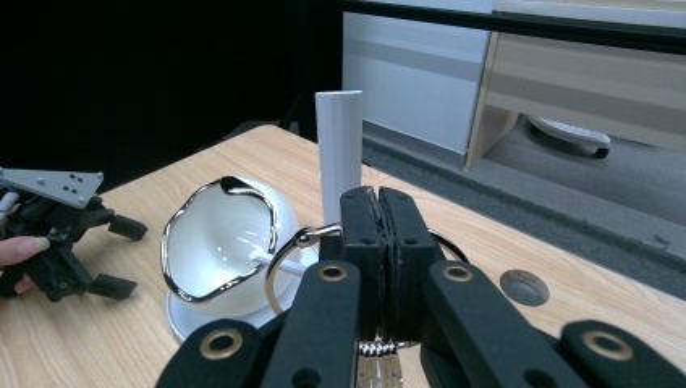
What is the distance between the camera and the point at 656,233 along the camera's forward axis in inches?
49.39

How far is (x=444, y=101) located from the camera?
60.43 inches

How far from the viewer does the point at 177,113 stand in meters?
1.203

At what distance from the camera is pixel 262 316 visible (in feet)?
1.125

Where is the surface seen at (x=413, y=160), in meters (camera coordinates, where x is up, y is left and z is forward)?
(0.160, -0.345, 1.712)

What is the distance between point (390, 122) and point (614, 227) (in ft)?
3.364

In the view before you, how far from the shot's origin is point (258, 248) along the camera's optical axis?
0.372 meters

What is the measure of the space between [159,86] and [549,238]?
1.431m

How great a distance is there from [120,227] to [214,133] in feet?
3.258

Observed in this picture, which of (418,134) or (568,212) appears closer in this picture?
(568,212)

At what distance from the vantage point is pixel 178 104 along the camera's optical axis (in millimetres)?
1192

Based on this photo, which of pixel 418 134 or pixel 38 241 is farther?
pixel 418 134

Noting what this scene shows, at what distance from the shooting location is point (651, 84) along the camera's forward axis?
1.069 metres

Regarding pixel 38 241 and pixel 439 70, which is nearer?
pixel 38 241

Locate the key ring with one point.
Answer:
[303,257]

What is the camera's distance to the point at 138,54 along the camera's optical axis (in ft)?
3.376

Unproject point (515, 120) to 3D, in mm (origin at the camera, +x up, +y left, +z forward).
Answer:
(401, -946, 1916)

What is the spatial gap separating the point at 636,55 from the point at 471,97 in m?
0.529
